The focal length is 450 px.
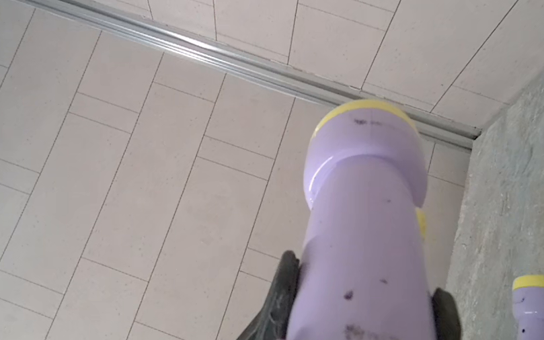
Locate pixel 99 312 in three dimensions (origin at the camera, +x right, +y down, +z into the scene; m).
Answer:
(-0.269, 0.210, 0.693)

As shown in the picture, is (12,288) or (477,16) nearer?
(477,16)

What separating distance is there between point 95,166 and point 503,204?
0.625m

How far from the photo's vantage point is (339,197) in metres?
0.147

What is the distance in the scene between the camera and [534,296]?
1.220 feet

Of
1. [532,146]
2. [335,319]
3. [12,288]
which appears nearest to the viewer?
[335,319]

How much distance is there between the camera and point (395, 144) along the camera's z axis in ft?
0.553

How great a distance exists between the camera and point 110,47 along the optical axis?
2.741 ft

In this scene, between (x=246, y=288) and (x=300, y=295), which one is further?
(x=246, y=288)

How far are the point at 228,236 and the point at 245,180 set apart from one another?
9.4 cm

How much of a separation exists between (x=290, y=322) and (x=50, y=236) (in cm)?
71.4

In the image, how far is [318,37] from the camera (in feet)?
2.348

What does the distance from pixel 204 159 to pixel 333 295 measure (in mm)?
684

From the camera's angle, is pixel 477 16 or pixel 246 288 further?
pixel 246 288

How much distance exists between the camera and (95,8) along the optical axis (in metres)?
0.829

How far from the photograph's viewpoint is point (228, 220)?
2.454ft

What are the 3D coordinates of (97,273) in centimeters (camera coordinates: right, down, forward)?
(-27.9, 15.7, 71.2)

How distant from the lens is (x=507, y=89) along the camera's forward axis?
672 mm

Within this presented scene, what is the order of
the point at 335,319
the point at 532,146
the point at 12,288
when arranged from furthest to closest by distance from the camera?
1. the point at 12,288
2. the point at 532,146
3. the point at 335,319

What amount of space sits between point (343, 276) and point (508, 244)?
0.489 m

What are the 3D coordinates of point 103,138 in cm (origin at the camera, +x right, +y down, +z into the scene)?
(-29.3, -4.8, 78.2)

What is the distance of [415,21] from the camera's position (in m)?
0.619

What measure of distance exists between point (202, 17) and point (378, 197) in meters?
0.690
